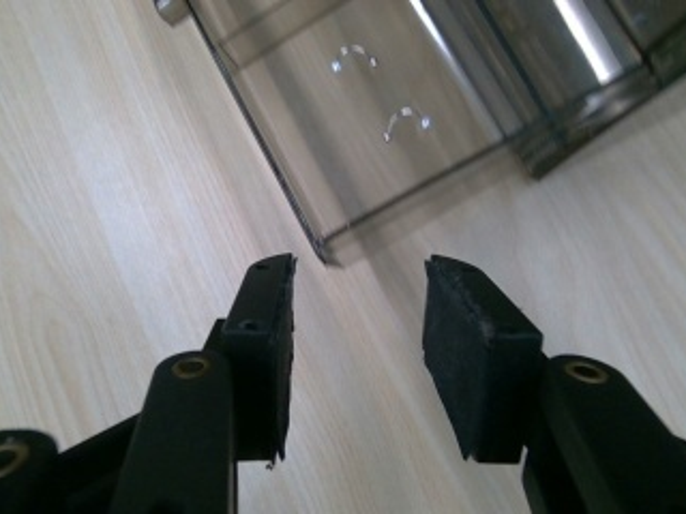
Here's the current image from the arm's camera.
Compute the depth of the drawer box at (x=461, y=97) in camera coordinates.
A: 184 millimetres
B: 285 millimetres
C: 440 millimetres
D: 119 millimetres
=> A
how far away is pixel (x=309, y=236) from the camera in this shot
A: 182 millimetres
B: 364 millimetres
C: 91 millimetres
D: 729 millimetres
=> A
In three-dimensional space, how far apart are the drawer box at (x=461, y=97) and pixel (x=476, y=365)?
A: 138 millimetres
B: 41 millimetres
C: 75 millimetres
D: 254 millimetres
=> A
